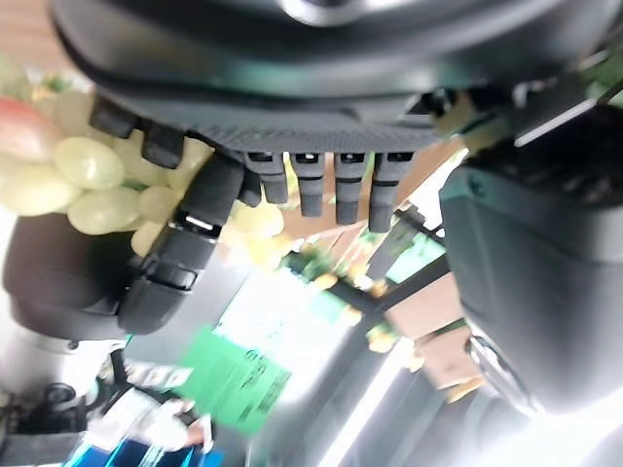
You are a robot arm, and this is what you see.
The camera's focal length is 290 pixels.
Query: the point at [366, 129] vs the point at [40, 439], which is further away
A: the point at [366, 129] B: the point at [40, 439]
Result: B
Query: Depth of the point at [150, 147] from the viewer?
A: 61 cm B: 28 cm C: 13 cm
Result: C
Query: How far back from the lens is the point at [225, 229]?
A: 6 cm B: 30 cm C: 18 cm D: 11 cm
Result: C
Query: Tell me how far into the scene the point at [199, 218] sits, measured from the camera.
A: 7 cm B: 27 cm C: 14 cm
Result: C
